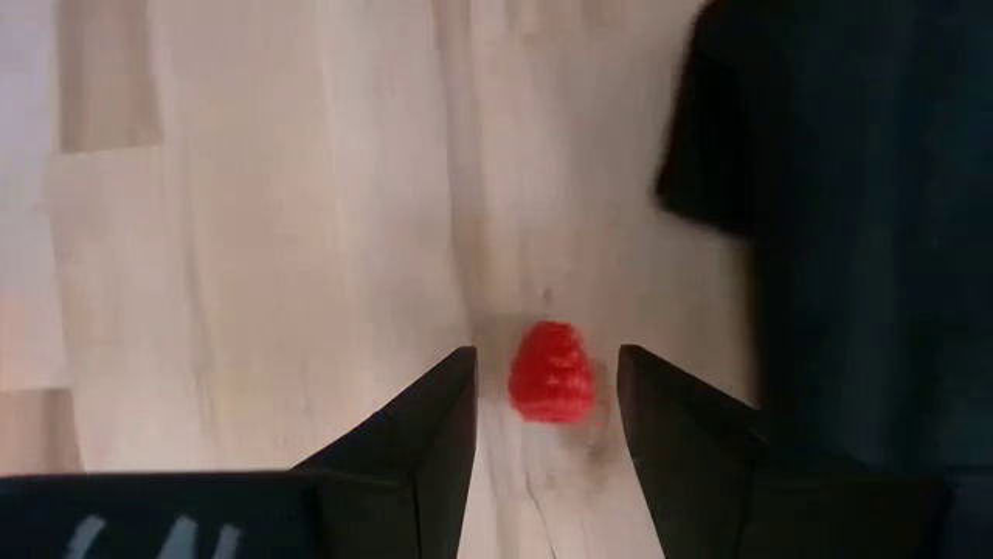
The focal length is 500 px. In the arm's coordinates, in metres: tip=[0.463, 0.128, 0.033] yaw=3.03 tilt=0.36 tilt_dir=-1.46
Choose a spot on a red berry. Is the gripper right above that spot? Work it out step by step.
Red berry: at (553, 373)
Where the gripper would land: (553, 347)
Offset right in the image ~ 0.000 m
Offset up in the image ~ -0.007 m
Image right, in the arm's axes = (cos(yaw), sin(yaw)) = (cos(3.03), sin(3.03)) = (-0.994, 0.111)
Image up, in the arm's axes = (-sin(yaw), cos(yaw)) = (-0.111, -0.994)
Move = offset right * image right + offset up * image up = 0.000 * (-0.994, 0.111) + (-0.007) * (-0.111, -0.994) = (0.001, 0.007) m
Goal = tip + move = (0.463, 0.128) + (0.001, 0.007) = (0.464, 0.135) m
Length of the move = sqrt(0.001**2 + 0.007**2) = 0.007 m
Lined up (within 0.02 m)? 0.007 < 0.02, so yes
